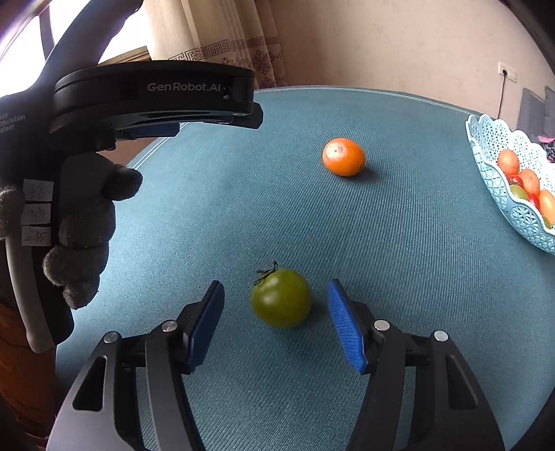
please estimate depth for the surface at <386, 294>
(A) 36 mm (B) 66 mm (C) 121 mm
(C)
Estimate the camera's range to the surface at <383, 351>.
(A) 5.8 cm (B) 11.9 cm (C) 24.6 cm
(A)
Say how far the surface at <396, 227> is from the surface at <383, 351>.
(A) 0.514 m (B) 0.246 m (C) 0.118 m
(C)
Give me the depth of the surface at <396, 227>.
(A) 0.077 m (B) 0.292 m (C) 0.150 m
(C)
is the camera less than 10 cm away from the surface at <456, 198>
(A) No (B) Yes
(A)
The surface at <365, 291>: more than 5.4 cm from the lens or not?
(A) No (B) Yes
(B)
